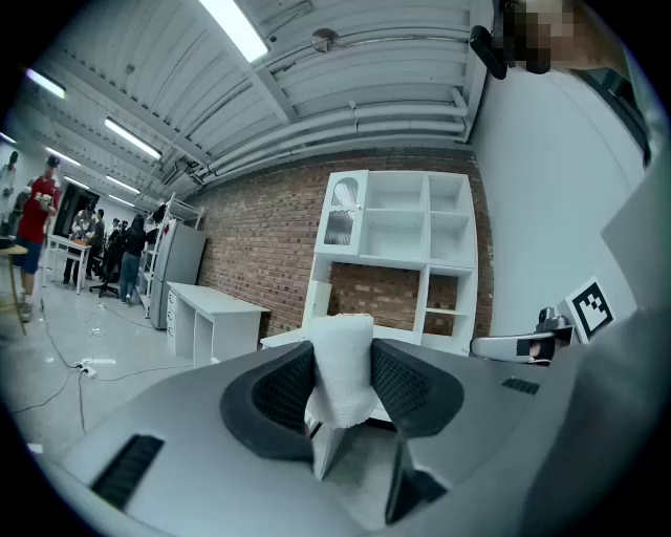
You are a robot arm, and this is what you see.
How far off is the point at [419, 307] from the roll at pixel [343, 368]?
About 37.1 inches
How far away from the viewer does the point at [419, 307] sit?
About 34.1 inches
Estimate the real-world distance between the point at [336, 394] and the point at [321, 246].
About 37.8 inches
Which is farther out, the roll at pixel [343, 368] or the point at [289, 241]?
The point at [289, 241]
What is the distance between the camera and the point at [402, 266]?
About 40.5 inches
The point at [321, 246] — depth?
About 40.0 inches
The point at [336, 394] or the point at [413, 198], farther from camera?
The point at [413, 198]
